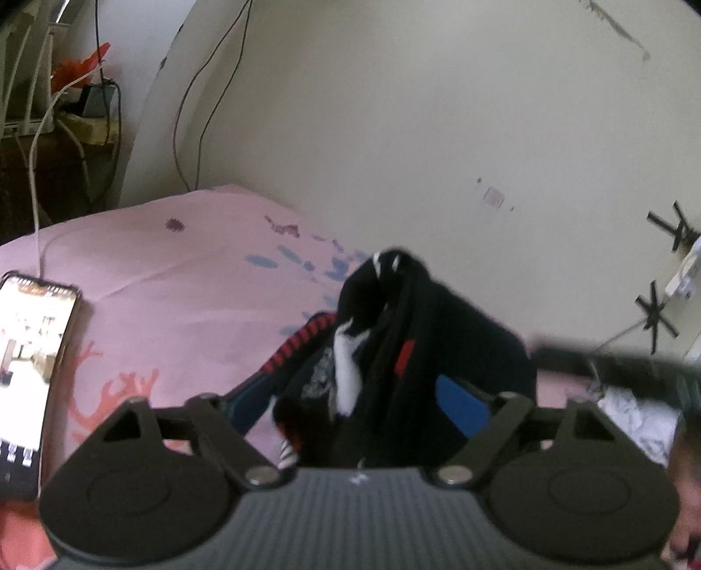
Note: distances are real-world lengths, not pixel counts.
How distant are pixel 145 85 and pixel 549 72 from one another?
0.698 m

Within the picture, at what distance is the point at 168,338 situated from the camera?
20.9 cm

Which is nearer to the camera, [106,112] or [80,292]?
[80,292]

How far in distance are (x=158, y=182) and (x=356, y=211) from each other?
394 millimetres

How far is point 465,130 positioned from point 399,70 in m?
0.154

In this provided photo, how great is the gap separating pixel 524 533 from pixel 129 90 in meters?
0.655

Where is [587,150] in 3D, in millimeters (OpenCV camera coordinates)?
(424, -280, 452)

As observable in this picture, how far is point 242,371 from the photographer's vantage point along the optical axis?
0.225 meters

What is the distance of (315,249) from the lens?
1.615 feet

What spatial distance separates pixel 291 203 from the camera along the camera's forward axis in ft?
1.869

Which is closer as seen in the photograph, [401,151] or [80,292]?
[80,292]

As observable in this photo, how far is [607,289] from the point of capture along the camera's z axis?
54.1 centimetres

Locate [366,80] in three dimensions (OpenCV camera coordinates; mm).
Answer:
(14, -377, 469)

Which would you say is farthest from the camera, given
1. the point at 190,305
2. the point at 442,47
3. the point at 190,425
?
the point at 442,47

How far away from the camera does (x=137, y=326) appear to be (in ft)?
0.655

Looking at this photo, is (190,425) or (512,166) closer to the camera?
(190,425)

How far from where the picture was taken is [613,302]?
0.549 meters

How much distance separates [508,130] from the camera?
1.537 ft

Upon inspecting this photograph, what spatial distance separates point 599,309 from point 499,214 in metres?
0.314

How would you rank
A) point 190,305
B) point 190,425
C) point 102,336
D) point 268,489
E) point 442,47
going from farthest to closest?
1. point 442,47
2. point 190,305
3. point 102,336
4. point 190,425
5. point 268,489

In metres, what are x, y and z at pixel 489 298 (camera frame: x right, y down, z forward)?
(0.247, -0.005, 0.590)

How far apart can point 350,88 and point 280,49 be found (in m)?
0.161

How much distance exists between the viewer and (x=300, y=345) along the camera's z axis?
21.2 cm
